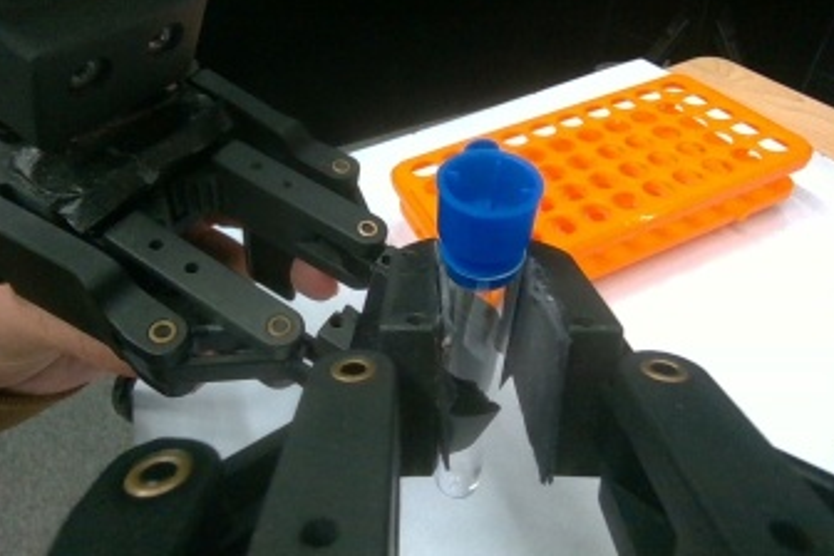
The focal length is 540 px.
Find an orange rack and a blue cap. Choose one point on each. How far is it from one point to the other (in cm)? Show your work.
Orange rack: at (663, 162), depth ≈ 34.1 cm
Blue cap: at (492, 184), depth ≈ 7.3 cm
Offset in the image plane ≈ 15.2 cm
Depth offset = 34.1 − 7.3 = 26.8 cm
Total distance = √(offset in the image plane² + depth offset²) = √(15.2² + 26.8²) = 30.8 cm
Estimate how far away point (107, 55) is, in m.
0.130
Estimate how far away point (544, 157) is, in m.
0.349
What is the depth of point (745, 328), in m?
0.297
